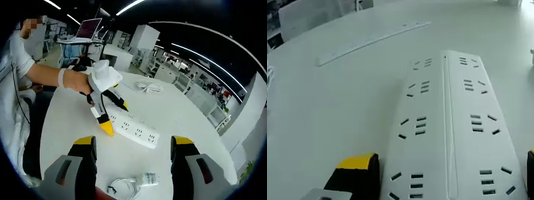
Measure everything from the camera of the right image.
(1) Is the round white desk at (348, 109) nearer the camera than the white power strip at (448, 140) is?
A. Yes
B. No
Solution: B
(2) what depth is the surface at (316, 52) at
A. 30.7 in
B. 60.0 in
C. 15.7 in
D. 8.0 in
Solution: C
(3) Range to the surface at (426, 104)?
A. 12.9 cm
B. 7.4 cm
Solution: A
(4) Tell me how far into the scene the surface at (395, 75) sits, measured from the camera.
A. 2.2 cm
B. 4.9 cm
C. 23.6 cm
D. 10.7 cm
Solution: C
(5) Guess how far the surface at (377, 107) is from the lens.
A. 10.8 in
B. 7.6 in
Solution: B
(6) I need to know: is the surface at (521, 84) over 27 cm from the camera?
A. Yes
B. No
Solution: B
